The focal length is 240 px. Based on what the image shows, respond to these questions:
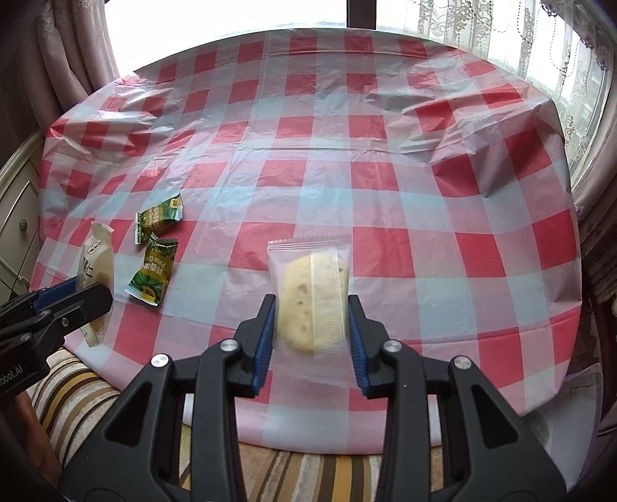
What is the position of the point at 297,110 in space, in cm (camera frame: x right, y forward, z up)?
(-2.5, 35.5, 21.7)

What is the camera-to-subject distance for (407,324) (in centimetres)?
17.0

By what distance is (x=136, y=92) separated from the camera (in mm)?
366

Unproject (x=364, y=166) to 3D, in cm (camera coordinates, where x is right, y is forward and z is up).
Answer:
(6.6, 28.5, 9.3)

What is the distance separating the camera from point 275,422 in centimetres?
12.9

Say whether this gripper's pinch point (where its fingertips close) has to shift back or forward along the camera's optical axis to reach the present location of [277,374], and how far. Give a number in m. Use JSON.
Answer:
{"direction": "forward", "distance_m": 0.023}

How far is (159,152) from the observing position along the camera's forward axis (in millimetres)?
354

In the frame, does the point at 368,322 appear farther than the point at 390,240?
No

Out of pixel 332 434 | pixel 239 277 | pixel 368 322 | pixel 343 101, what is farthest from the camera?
pixel 343 101

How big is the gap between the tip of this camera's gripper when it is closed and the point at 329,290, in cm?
2.0

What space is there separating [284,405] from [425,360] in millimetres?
116

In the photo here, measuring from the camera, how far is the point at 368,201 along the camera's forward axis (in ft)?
0.818

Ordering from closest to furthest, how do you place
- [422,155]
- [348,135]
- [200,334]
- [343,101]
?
1. [200,334]
2. [422,155]
3. [348,135]
4. [343,101]

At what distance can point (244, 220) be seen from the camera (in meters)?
0.241

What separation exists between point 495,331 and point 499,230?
121mm

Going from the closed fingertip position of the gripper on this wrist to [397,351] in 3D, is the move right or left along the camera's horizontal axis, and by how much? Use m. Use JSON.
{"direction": "right", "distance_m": 0.029}

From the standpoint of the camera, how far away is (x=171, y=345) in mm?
163

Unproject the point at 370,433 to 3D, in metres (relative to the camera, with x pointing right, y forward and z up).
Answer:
(0.040, 0.120, -0.133)

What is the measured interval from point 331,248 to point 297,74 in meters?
0.394

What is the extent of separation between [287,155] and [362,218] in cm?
14.5

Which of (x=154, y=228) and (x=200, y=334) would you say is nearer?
(x=200, y=334)

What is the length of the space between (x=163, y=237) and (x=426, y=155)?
1.147 feet

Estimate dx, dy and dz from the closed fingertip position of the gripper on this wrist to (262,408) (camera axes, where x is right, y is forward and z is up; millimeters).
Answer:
(-37, 7, -83)

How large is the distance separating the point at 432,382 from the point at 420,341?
4.45 inches

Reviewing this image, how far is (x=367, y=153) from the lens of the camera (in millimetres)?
300

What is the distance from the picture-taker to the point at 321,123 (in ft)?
1.110
